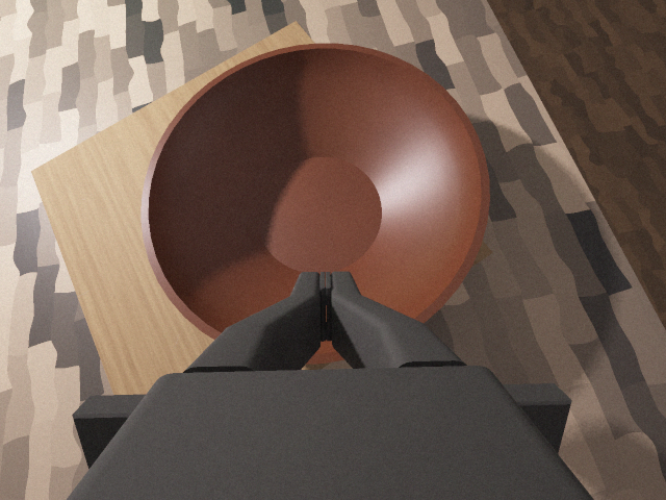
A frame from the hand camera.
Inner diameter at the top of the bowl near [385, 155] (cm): 19.5
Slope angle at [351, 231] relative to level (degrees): 0
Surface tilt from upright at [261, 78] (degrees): 35
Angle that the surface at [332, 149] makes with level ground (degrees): 35
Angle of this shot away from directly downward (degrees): 16
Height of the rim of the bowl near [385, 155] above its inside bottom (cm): 5.0
